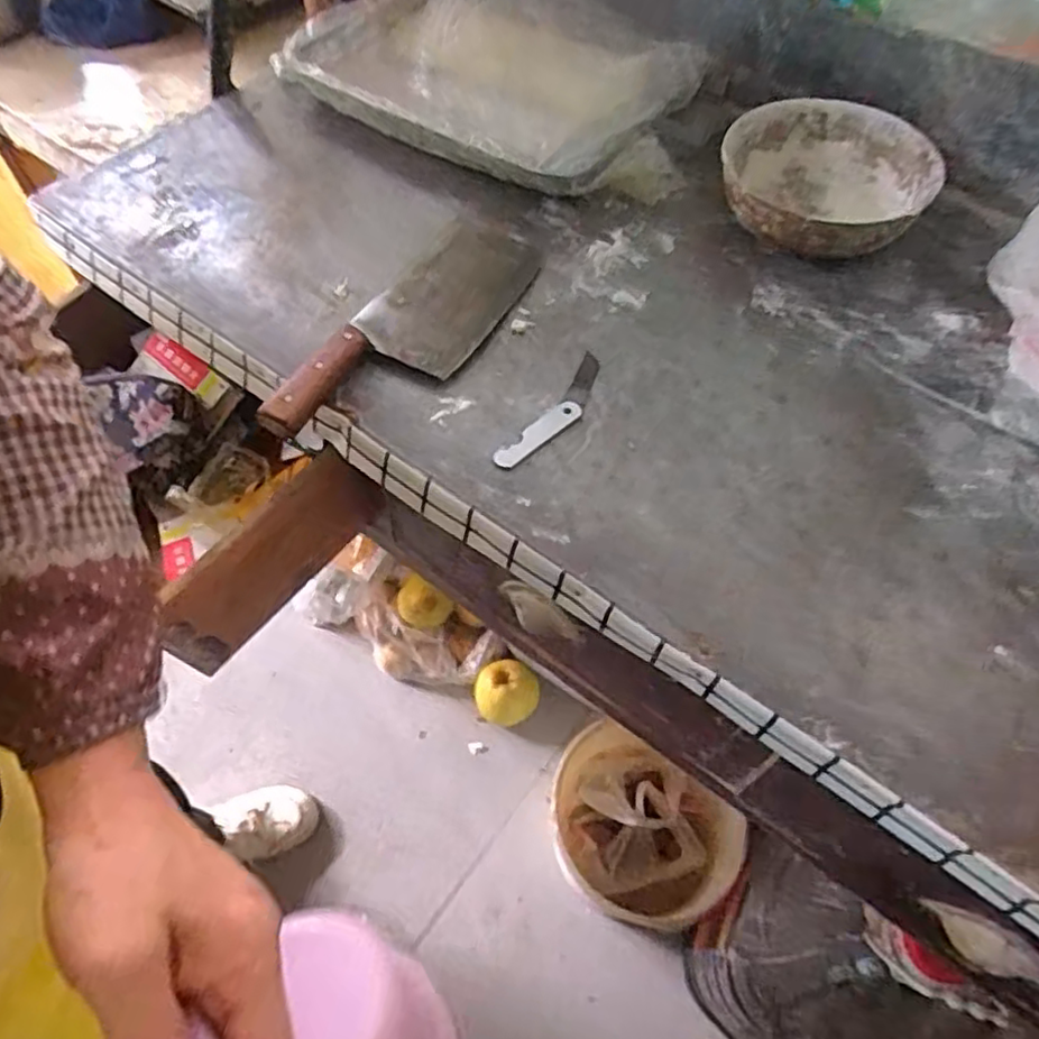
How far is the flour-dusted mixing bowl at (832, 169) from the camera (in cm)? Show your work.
Edge pixels: (723, 177), (946, 177)
Real size across the view ≈ 21.6 cm
Apparent size = 946 − 723 = 223 px
Focal length ≈ 740 px
Depth = focal length × real size ÷ apparent size = 740 × 21.6 ÷ 223 = 71.7 cm
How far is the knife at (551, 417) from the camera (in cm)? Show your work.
Edge pixels: (598, 361), (500, 469)
Real size across the view ≈ 11.7 cm
Apparent size = √((598 − 500)² + (469 − 361)²) = 146 px
Depth = focal length × real size ÷ apparent size = 740 × 11.7 ÷ 146 = 59.3 cm
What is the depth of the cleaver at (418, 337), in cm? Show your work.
Edge pixels: (291, 437), (512, 235)
Real size across the view ≈ 25.5 cm
Apparent size = √((512 − 291)² + (437 − 235)²) = 299 px
Depth = focal length × real size ÷ apparent size = 740 × 25.5 ÷ 299 = 63.1 cm
